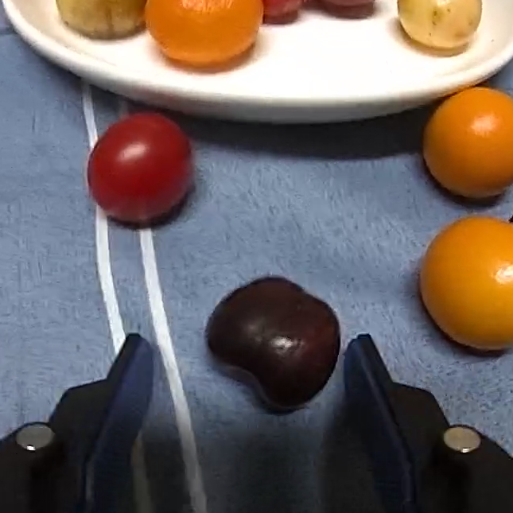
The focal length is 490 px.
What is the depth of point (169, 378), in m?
0.12
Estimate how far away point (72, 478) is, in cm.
6.9
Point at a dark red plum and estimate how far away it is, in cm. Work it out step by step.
Location: (275, 340)
Opposite edges: (230, 293), (326, 383)
Span in the image = √((326 − 230)² + (383 − 293)²) = 132 px
Actual span ≈ 3.1 cm
Depth = focal length × actual span / span in the image = 490 × 3.1 / 132 = 11.5 cm
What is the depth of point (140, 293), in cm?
13.4
